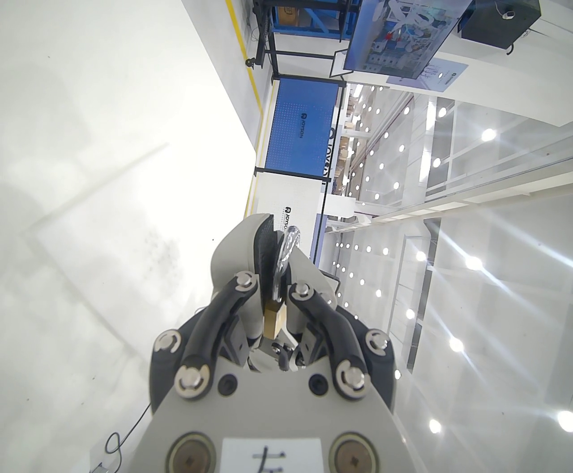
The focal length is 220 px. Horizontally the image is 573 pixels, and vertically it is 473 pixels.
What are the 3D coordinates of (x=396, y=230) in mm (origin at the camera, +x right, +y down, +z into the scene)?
(2856, -148, 5128)

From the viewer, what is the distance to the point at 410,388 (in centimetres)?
413.2

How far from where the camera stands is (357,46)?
6.191 feet

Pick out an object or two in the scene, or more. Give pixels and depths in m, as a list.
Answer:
- silver shackle (289, 244): 0.116 m

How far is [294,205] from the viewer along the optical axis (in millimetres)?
3068

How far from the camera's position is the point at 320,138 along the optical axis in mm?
3023

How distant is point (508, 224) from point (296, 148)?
3420 mm

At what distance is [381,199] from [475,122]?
2.373m

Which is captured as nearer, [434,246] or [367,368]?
[367,368]

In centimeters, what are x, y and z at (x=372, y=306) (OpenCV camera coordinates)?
(245.6, 181.9, 554.3)

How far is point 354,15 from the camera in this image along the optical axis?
175.9 cm

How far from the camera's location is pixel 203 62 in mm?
324

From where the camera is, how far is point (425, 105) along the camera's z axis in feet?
13.291

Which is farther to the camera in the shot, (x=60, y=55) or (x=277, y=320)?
(x=60, y=55)

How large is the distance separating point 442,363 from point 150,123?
5231 millimetres

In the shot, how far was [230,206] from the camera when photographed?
590mm

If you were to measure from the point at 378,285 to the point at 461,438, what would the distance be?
3.163m

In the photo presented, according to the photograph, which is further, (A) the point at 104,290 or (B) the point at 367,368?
(A) the point at 104,290
